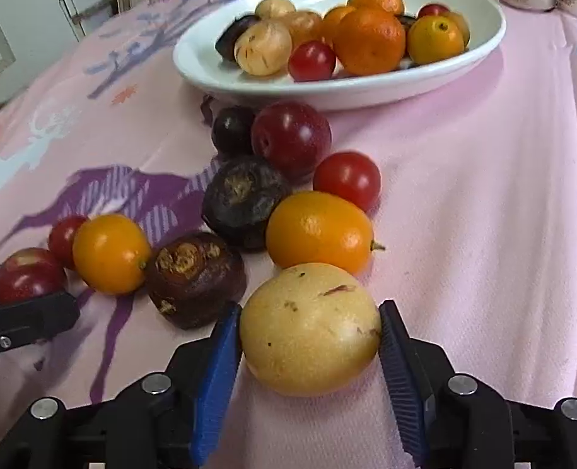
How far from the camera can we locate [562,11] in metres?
0.278

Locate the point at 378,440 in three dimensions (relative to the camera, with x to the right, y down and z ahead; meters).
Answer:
(0.028, 0.066, 0.109)

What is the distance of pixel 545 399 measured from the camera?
9.9cm

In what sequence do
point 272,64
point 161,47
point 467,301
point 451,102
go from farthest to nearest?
point 161,47 → point 272,64 → point 451,102 → point 467,301

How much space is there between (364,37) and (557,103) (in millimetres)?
130

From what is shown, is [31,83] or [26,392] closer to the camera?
[26,392]

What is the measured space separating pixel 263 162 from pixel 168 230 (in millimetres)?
64

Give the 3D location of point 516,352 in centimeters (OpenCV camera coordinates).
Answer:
(7.8, 4.2, 11.4)

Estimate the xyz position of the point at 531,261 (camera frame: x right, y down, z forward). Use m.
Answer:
(0.097, 0.012, 0.134)

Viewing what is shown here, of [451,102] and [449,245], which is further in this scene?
[451,102]

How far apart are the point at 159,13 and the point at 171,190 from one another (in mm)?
458

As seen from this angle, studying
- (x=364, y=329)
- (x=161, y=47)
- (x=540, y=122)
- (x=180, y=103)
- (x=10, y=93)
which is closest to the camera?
(x=364, y=329)

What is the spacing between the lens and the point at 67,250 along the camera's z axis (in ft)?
0.577

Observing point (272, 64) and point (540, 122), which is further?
point (272, 64)

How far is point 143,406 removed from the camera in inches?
2.76

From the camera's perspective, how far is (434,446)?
0.063 metres

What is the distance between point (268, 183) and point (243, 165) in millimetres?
17

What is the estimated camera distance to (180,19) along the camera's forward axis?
441 millimetres

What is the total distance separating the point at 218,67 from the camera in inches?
11.34

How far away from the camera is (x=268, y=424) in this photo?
0.122 meters

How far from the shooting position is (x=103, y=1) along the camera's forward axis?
4.086 feet

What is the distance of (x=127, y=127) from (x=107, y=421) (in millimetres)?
259

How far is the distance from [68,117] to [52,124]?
0.020 m
